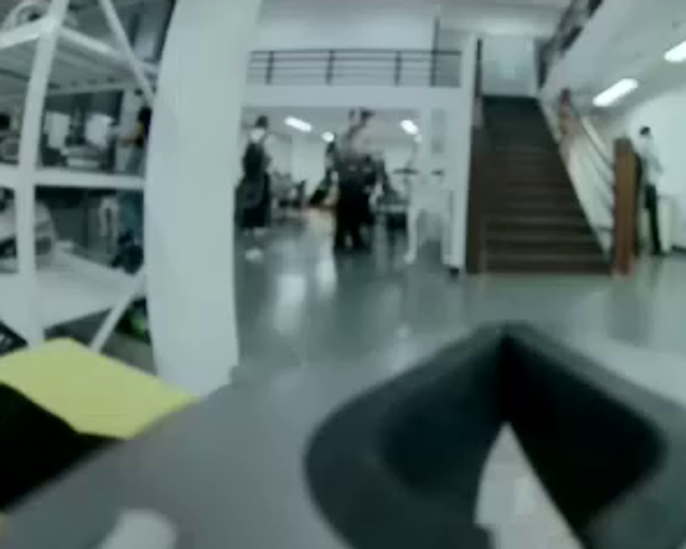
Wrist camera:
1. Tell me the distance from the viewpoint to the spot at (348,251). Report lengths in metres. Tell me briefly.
In this image, the depth of the spot at (348,251) is roughly 3.971 m.
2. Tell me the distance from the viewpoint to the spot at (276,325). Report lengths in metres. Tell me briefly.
In this image, the depth of the spot at (276,325) is roughly 2.048 m.
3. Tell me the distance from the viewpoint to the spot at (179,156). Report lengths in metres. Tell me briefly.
In this image, the depth of the spot at (179,156) is roughly 1.232 m.
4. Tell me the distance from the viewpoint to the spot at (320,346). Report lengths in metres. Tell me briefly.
In this image, the depth of the spot at (320,346) is roughly 1.800 m.
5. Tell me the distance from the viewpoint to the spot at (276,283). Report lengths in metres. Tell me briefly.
In this image, the depth of the spot at (276,283) is roughly 2.821 m.
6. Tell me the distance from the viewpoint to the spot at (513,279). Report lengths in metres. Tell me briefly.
In this image, the depth of the spot at (513,279) is roughly 2.662 m.
